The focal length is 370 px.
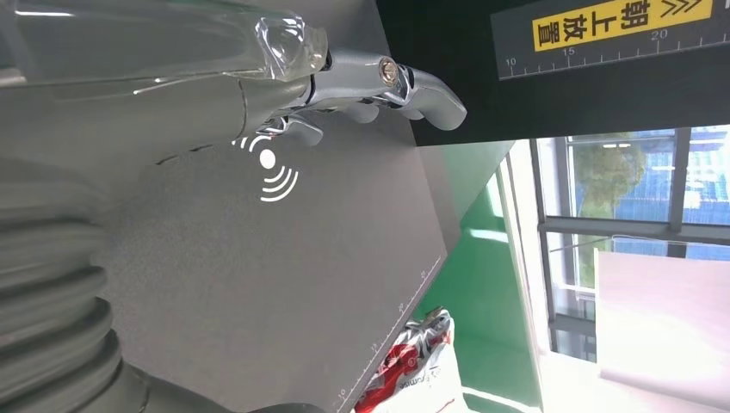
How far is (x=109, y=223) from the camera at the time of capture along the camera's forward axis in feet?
0.497

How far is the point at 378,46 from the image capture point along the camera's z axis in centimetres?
30.0
